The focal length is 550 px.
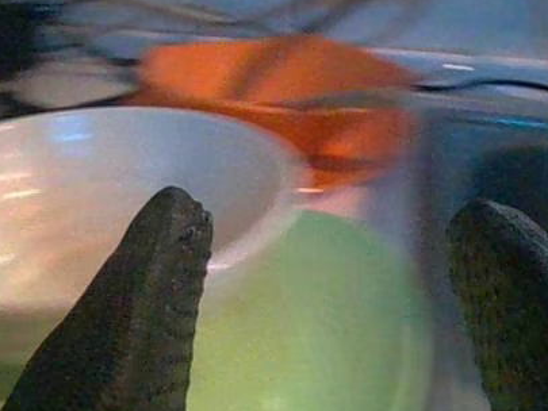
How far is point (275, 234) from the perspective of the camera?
184 mm

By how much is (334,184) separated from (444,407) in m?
0.181

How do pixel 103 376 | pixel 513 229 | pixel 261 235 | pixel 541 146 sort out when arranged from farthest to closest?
pixel 541 146
pixel 261 235
pixel 513 229
pixel 103 376

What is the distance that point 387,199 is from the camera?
36.1cm

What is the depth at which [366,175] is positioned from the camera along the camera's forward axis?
1.241 feet

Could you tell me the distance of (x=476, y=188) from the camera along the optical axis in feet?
1.325

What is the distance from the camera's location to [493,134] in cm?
45.8

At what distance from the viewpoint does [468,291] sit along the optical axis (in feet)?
0.310

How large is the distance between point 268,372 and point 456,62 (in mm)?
419

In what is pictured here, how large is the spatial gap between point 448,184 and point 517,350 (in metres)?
0.321

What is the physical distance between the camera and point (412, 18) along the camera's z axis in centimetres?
52.7

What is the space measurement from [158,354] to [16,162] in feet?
0.689

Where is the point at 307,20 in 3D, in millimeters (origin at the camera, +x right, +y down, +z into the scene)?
(34, -186, 549)

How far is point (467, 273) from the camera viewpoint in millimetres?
95

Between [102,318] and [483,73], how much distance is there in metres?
0.534

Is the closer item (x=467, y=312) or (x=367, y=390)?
(x=467, y=312)

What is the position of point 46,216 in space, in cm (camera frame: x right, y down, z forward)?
(-10.5, 0.6, 25.5)

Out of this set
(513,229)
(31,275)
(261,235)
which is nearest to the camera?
(513,229)

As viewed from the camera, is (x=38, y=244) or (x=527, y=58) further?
(x=527, y=58)

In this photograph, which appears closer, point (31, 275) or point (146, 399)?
point (146, 399)

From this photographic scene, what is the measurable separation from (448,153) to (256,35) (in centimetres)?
24.4

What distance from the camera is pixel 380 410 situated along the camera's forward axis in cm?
19.9

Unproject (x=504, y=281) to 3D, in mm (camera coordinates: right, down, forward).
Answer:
(34, 11, 80)
